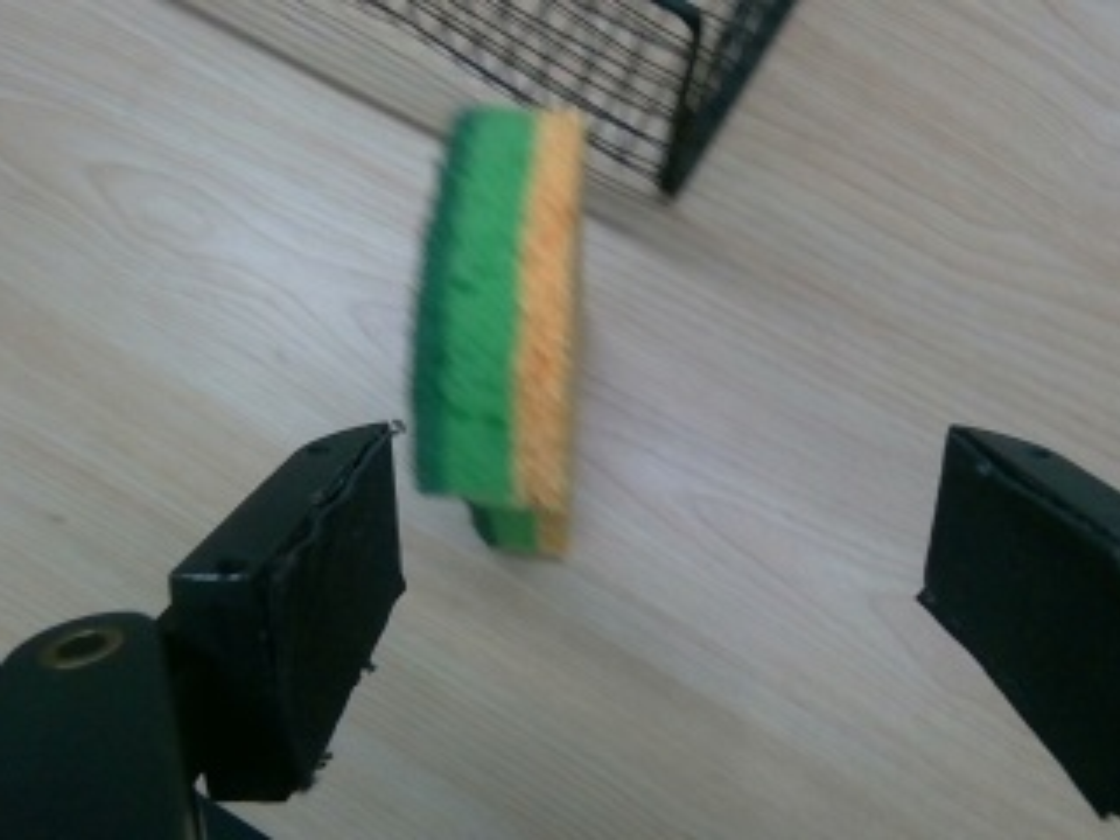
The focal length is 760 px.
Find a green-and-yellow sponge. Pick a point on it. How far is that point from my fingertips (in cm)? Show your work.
Where the fingertips would meet: at (657, 463), depth ≈ 11.2 cm
Green-and-yellow sponge: at (498, 299), depth ≈ 13.0 cm
Ahead = object depth - fingertip depth = 13.0 - 11.2 = 1.8 cm
Right of the fingertips ≈ -2.6 cm
Down from the fingertips ≈ -2.7 cm
Straight-line distance = √(ahead² + right² + down²) = √(1.8² + (-2.6)² + (-2.7)²) = 4.2 cm
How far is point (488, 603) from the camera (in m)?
0.21
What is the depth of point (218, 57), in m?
0.25
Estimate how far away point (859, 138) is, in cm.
25.3
